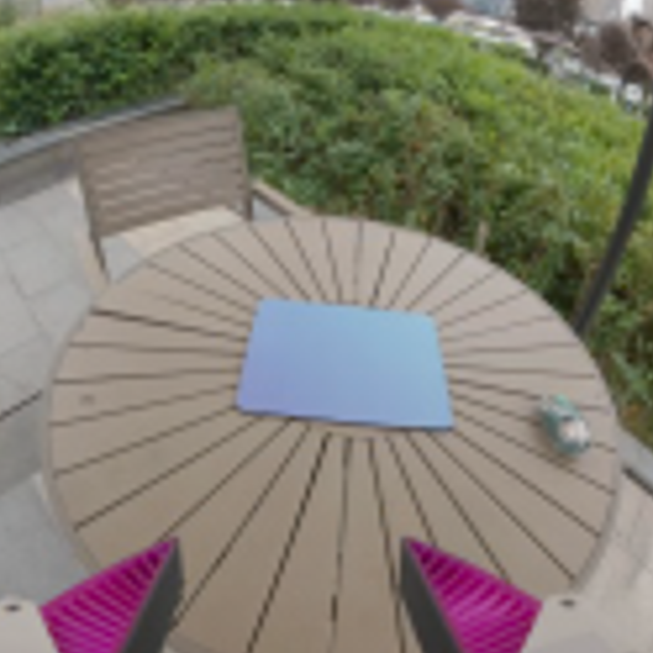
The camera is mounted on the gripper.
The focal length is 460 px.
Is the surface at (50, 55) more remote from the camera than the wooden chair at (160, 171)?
Yes.
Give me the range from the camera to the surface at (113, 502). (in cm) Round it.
Somewhere near 41cm.
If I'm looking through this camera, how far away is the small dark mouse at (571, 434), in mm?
The small dark mouse at (571, 434) sits about 519mm away.
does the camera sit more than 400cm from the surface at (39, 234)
No.
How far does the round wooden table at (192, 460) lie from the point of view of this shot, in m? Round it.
0.47m or so.
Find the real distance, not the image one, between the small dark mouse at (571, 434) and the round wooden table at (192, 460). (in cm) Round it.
Straight line: 46cm.
